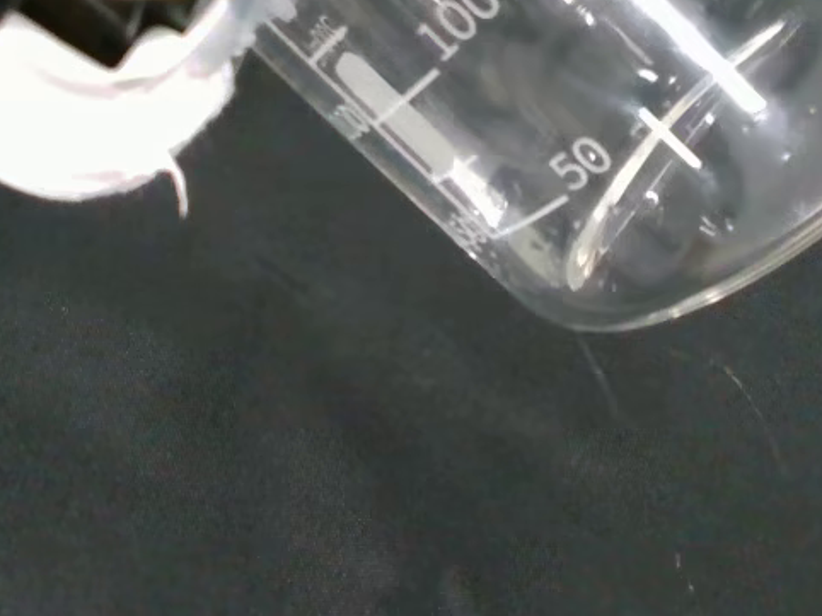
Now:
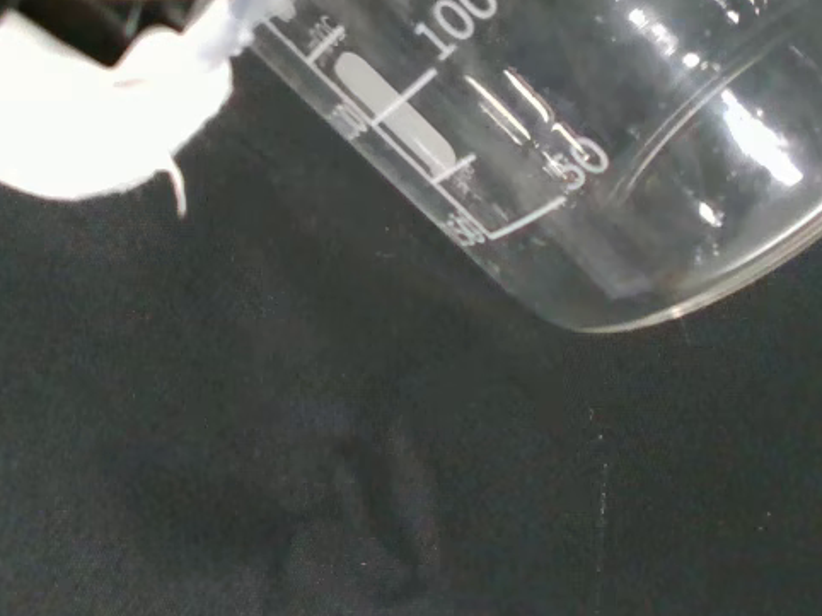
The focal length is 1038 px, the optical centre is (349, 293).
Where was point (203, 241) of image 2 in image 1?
[228, 371]
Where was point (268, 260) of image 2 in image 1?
[298, 390]
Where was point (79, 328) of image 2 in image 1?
[95, 468]
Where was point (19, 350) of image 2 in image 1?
[31, 494]
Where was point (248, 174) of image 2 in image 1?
[274, 300]
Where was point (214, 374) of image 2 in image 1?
[240, 517]
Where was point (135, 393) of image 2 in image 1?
[154, 540]
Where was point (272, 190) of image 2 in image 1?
[300, 315]
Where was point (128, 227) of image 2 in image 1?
[149, 359]
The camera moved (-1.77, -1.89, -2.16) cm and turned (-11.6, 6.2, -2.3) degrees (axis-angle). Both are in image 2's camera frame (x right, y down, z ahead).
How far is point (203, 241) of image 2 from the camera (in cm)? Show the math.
Same point in image 1: (228, 371)
Lens distortion: small
Corrected for the turn = (228, 371) rotated by (11.6, -6.2, 2.3) degrees = (112, 152)
Shift in x = 112 - 203 = -91 px
Pixels from centre = 112 - 349 = -237 px
Depth = (focal length * move right - pixels from centre * move ahead) / shift = (1038 * (-1.77) - (-237) * (-2.16)) / (-91) = (-1837.26 - 511.92) / (-91) = -2349.18 / (-91) = 25.8 cm
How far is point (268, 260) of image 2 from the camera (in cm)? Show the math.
Same point in image 1: (298, 390)
Lens distortion: small
Corrected for the turn = (298, 390) rotated by (11.6, -6.2, 2.3) degrees = (184, 174)
Shift in y = 174 - 260 = -86 px
Pixels from centre = 174 - 293 = -119 px
Depth = (focal length * move down - pixels from centre * move ahead) / shift = (1038 * (-1.89) - (-119) * (-2.16)) / (-86) = (-1961.82 - 257.04) / (-86) = -2218.86 / (-86) = 25.8 cm
